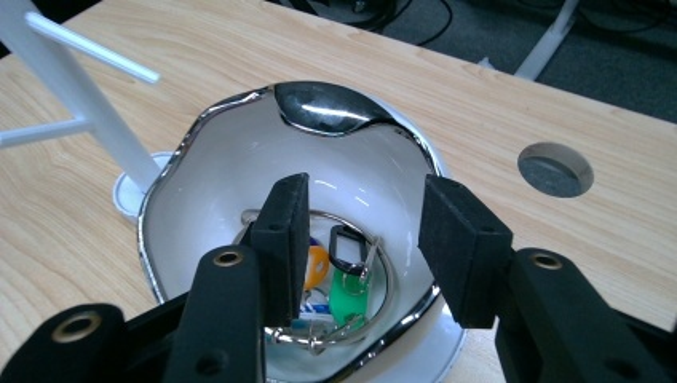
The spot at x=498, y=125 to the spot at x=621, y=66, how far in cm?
134.4

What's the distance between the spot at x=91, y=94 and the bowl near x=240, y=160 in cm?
8.8

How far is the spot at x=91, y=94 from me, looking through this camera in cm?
18.3

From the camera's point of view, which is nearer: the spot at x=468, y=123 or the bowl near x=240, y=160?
bowl near x=240, y=160

